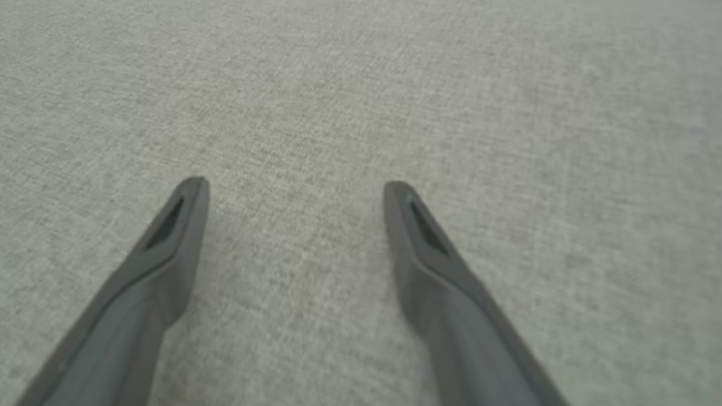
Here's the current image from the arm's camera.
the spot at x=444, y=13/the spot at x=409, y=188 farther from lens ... the spot at x=444, y=13
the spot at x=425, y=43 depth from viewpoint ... 16.6 cm
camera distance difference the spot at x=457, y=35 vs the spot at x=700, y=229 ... 6.2 cm
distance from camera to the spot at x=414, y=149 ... 12.6 cm
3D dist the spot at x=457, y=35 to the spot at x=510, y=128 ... 5.7 cm
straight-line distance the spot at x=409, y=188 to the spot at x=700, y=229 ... 6.5 cm
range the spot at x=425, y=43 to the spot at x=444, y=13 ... 2.7 cm
